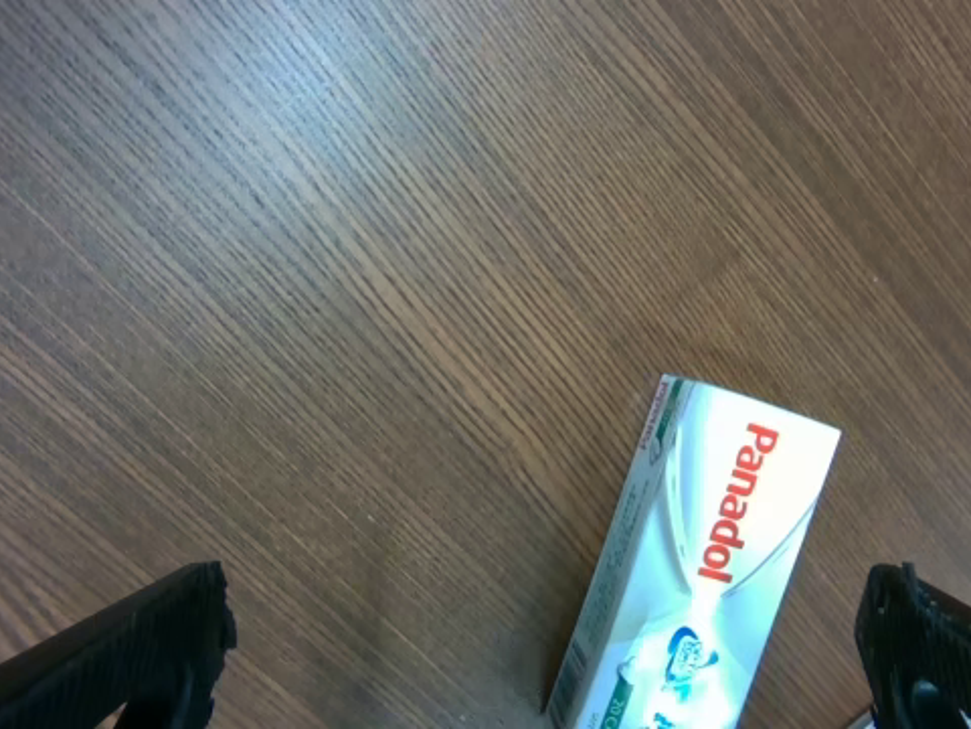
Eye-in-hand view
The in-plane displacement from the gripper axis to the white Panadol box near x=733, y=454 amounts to 54mm to the right and 34mm down.
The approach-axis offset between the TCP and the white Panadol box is 89mm.
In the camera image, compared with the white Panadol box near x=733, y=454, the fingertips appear lower.
